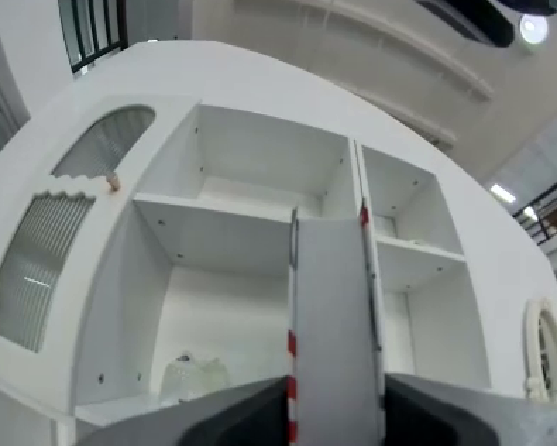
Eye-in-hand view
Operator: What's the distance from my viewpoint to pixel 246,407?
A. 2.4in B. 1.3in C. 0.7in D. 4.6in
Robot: A
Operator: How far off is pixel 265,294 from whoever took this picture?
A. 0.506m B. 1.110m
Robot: A
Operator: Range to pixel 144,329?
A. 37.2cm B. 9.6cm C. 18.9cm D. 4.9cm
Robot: A
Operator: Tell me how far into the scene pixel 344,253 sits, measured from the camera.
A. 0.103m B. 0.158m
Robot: A
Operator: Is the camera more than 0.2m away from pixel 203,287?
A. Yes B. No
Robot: A
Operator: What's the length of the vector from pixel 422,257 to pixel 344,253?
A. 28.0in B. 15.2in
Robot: B
